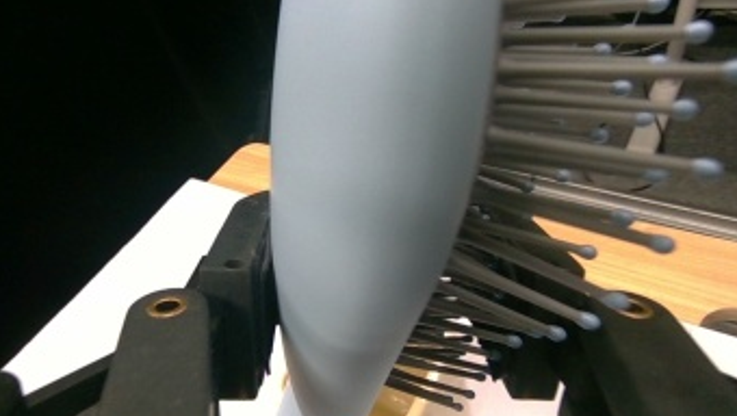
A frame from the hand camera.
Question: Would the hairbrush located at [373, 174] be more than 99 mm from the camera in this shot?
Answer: No.

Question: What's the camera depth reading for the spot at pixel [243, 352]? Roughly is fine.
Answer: Close to 76 mm.

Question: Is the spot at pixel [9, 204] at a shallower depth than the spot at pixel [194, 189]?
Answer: No.

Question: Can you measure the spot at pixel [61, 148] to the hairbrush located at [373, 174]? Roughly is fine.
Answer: It comes to 1201 mm.

